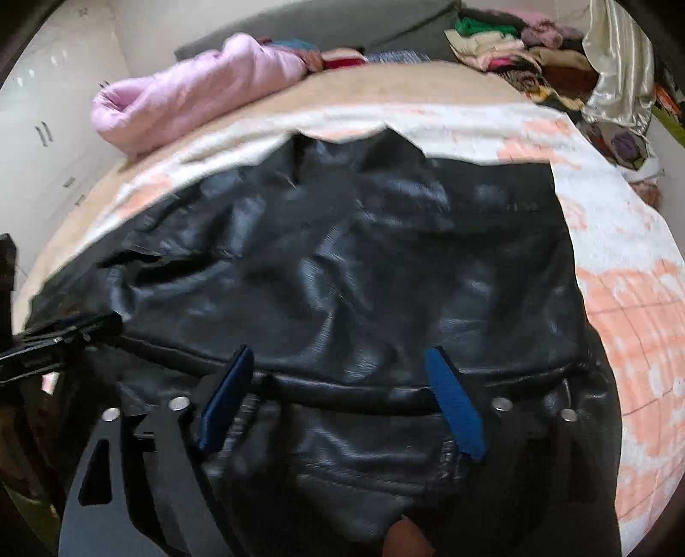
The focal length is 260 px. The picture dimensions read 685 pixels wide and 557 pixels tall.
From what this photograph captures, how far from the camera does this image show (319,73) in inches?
42.36

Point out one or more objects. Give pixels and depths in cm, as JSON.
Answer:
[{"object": "jacket", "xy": [343, 257], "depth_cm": 15.7}, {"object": "pink quilt", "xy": [193, 90], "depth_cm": 62.9}]

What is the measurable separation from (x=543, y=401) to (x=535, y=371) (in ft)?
0.06

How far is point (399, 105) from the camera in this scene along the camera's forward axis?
44.7cm

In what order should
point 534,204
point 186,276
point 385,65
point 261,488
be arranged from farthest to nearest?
point 385,65 → point 186,276 → point 534,204 → point 261,488

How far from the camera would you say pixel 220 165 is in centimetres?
36.5

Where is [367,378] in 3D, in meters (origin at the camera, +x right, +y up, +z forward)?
(0.013, -0.046, 0.121)

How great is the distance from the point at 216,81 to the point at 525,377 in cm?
107.8

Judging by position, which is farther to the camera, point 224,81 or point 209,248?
point 224,81

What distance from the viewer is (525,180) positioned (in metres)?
0.16

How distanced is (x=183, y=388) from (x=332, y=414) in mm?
99

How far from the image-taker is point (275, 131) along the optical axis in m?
0.41

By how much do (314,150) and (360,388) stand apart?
0.932 feet

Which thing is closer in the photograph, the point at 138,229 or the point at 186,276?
the point at 186,276

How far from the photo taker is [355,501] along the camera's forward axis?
0.294ft

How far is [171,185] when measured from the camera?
0.37 meters

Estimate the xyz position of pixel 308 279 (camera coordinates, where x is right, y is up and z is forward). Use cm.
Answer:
(-1.9, 0.2, 15.4)

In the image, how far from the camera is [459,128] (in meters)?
0.31
